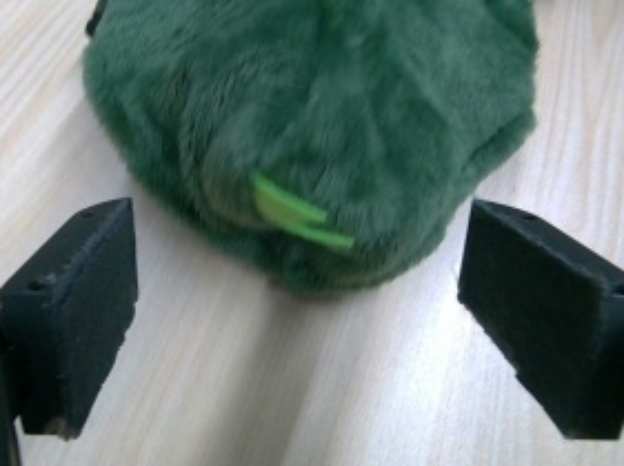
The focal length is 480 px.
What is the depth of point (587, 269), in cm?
7.1
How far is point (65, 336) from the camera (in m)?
0.068
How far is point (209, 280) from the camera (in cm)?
16.8
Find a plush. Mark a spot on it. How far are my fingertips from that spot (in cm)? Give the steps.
Where the fingertips would meet: at (298, 231), depth ≈ 11.4 cm
Plush: at (309, 89), depth ≈ 13.1 cm
Forward = object depth − fingertip depth = 13.1 − 11.4 = 1.7 cm
Right of the fingertips ≈ 0.5 cm
Down from the fingertips ≈ -3.7 cm
Total distance = √(forward² + right² + down²) = √(1.7² + 0.5² + (-3.7)²) = 4.1 cm
